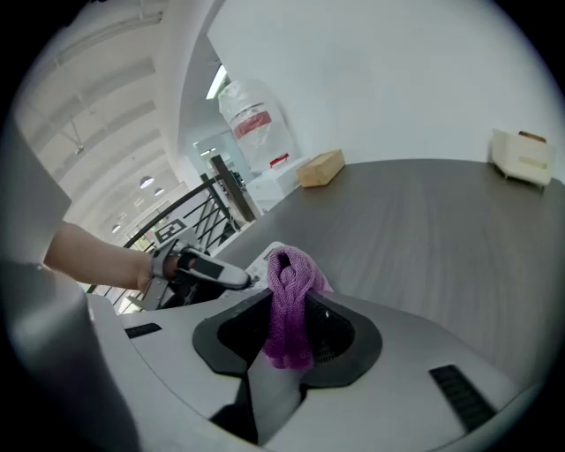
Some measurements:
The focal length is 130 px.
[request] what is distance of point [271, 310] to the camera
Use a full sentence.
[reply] Measured from the camera, point [271, 310] is 9.5 cm away.
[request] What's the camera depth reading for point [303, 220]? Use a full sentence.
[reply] Along the camera's viewing axis, point [303, 220] is 34.5 cm out.
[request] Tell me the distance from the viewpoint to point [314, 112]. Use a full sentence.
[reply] The depth of point [314, 112] is 50.8 cm.
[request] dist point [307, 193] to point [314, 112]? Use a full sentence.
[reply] The actual distance between point [307, 193] and point [314, 112] is close to 41.1 cm.
